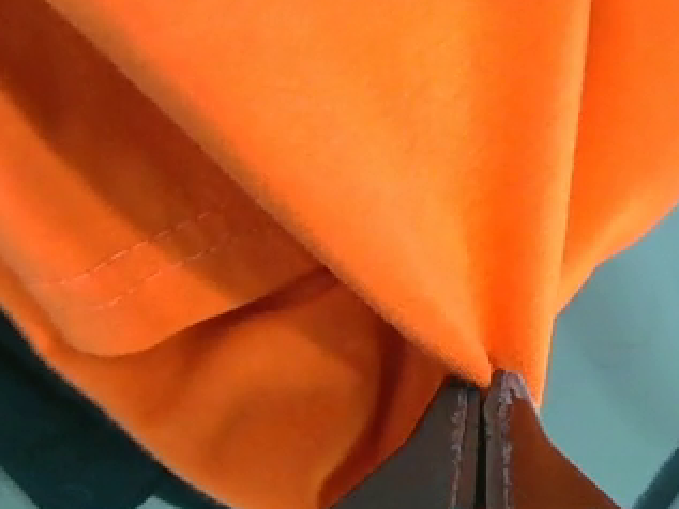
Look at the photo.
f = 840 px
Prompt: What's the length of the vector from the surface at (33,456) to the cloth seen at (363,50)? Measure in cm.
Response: 10.7 centimetres

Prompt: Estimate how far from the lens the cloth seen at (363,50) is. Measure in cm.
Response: 13.4 centimetres

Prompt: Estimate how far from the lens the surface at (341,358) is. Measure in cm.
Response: 15.7 centimetres

